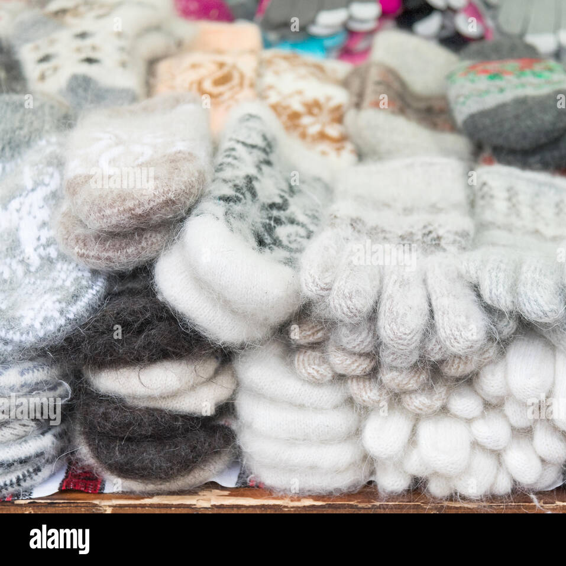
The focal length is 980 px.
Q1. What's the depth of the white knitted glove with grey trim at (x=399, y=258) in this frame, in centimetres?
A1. Estimated at 77.2 centimetres.

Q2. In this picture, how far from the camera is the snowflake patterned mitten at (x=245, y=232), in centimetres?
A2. Estimated at 75.7 centimetres.

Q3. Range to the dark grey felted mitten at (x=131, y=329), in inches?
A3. Estimated at 29.6 inches.

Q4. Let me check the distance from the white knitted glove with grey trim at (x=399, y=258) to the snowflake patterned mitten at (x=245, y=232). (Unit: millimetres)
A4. They're about 122 millimetres apart.

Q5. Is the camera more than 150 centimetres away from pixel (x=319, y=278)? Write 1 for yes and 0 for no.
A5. 0

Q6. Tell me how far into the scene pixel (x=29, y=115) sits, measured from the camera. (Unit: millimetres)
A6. Looks like 863 millimetres.

